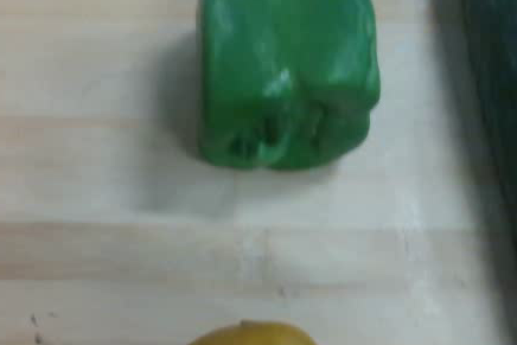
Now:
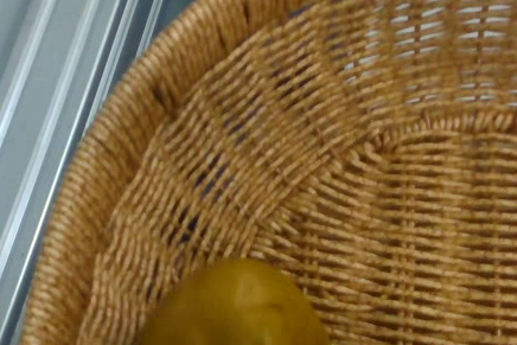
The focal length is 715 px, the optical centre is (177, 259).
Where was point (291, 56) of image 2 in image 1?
out of view
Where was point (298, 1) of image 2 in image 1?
out of view
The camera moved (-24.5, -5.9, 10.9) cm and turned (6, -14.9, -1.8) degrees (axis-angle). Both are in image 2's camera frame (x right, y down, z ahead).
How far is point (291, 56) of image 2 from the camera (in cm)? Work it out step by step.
In image 1: out of view, so can't triangulate
Estimated depth ~ 26.1 cm
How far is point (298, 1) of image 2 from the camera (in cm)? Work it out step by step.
In image 1: out of view, so can't triangulate
Estimated depth ~ 24.7 cm
